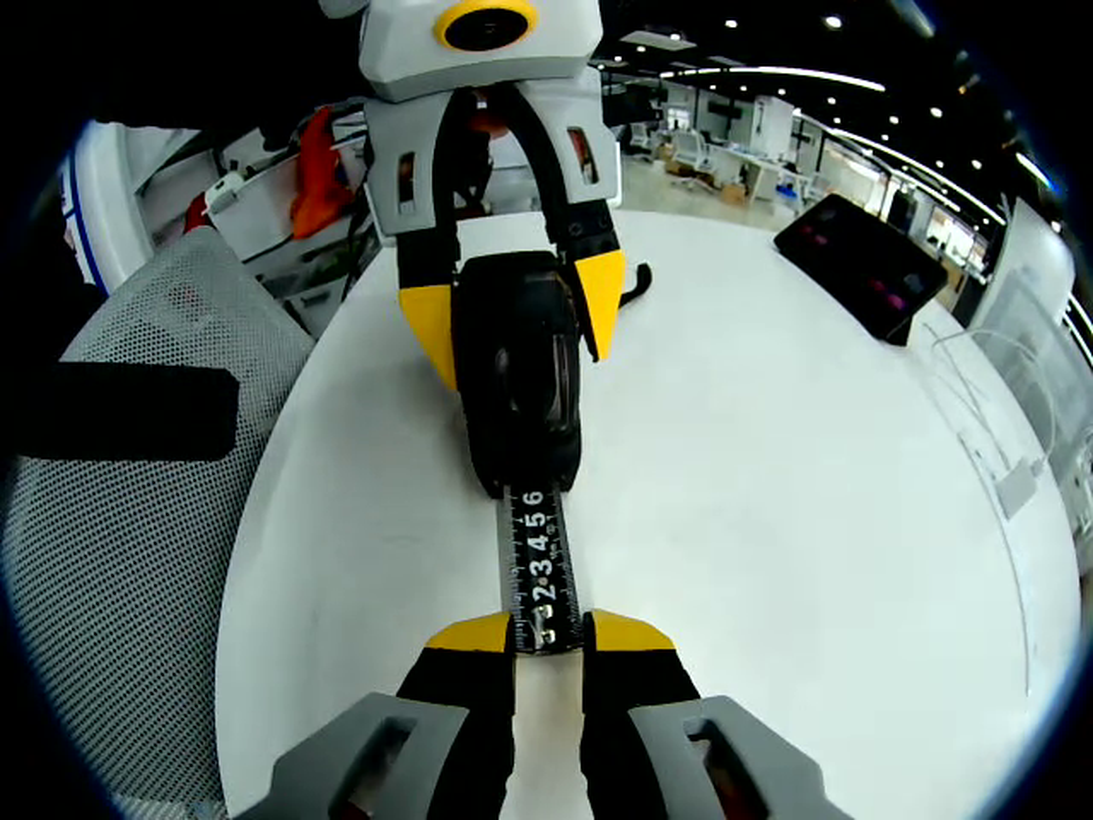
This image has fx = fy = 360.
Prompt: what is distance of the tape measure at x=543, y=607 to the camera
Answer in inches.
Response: The depth of the tape measure at x=543, y=607 is 4.5 inches.

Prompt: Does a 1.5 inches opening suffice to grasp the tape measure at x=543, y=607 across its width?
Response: yes

